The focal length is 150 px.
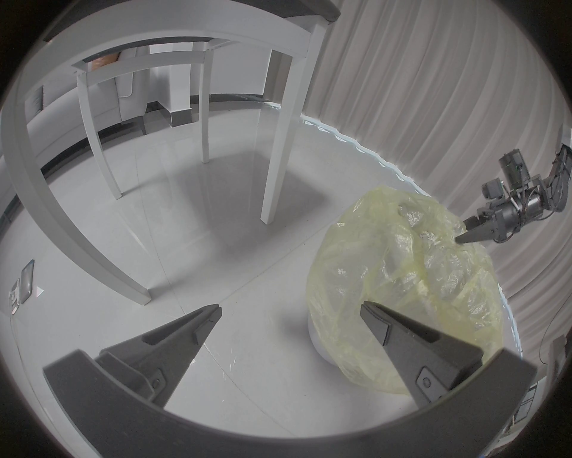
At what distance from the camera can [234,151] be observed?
2.027ft

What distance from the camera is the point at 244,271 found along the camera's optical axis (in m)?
0.314

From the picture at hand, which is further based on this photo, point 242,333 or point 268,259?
point 268,259

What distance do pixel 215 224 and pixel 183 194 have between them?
0.539 ft

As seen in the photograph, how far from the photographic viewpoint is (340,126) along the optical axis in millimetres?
1209

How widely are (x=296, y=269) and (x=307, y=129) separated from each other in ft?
4.012

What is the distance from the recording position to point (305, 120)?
4.462ft

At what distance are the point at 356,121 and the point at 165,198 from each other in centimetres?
147.2

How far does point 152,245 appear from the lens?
0.288 metres

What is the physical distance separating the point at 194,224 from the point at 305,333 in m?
0.352

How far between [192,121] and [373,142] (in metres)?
1.391

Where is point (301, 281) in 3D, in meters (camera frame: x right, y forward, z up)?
(0.032, 0.330, -0.111)

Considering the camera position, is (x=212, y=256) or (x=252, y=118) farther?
(x=252, y=118)

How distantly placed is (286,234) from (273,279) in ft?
0.416

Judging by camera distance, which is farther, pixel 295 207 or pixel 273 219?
pixel 295 207

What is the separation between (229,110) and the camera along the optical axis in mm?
1087

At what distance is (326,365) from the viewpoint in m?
0.229

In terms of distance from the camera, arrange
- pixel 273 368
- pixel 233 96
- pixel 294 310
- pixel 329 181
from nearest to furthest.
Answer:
pixel 273 368 → pixel 294 310 → pixel 329 181 → pixel 233 96

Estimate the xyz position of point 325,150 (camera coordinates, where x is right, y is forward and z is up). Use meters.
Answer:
(0.238, 0.879, 0.496)

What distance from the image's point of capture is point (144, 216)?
32.2cm

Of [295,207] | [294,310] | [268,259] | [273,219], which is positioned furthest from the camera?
[295,207]

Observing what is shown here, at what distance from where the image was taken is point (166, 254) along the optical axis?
0.939 ft

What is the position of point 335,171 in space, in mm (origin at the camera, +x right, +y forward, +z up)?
(241, 715, 290)
